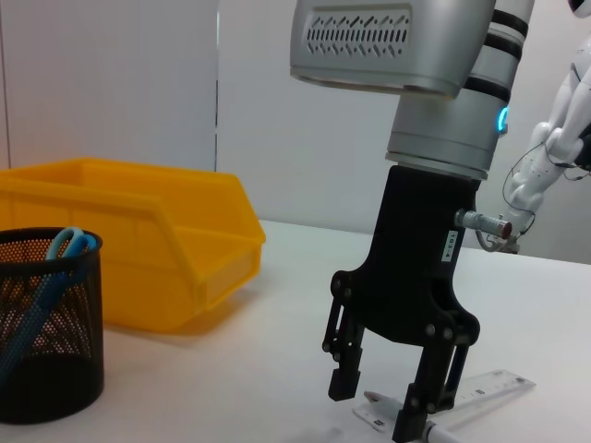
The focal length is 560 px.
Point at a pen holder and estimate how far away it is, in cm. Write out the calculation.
Pixel: (42, 337)
Opposite edges: (52, 227), (52, 420)
Span in pixels = 420 - 227 = 193 px
Actual span ≈ 12.9 cm
Distance from the camera = focal length * actual span / span in pixels = 560 * 12.9 / 193 = 37.4 cm
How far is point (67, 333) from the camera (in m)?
0.349
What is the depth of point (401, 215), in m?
0.288
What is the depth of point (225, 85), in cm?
86.3
